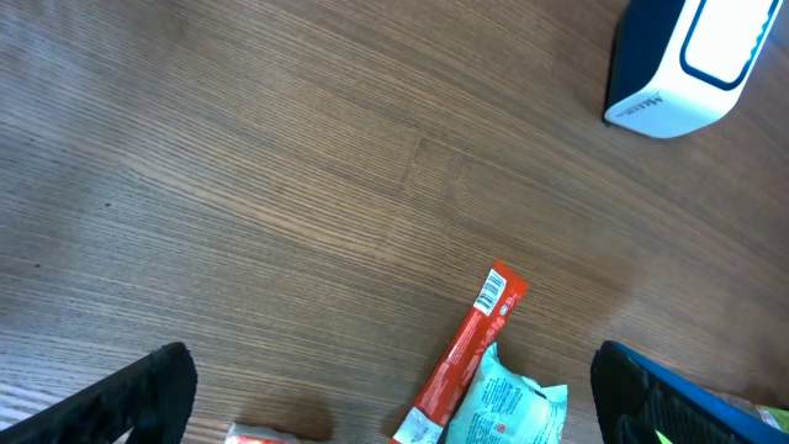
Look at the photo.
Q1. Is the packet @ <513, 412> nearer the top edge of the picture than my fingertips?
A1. No.

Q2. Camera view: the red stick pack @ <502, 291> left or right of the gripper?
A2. Right.

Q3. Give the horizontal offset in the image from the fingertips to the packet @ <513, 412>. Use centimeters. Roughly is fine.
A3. 8 centimeters to the right.

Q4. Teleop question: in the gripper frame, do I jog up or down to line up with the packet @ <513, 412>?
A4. Down.

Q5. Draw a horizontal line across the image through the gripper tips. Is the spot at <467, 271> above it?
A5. Yes.

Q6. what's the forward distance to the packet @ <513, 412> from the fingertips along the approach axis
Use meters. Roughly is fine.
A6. Roughly 0.12 meters.

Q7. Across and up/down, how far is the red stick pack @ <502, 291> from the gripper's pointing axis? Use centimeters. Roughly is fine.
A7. 8 centimeters to the right, 11 centimeters down.

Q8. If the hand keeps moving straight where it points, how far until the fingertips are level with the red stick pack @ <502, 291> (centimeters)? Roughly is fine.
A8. Roughly 18 centimeters.

